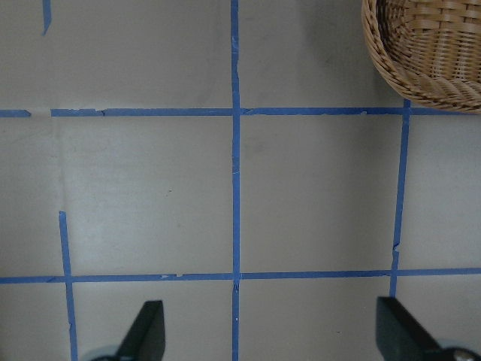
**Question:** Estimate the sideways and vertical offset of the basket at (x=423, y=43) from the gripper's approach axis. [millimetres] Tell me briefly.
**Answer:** It's 224 mm to the right and 203 mm up.

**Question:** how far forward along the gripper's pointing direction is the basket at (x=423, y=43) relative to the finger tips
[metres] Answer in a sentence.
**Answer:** Only counting the approach direction, the basket at (x=423, y=43) is forward of the fingertip plane by 0.320 m.

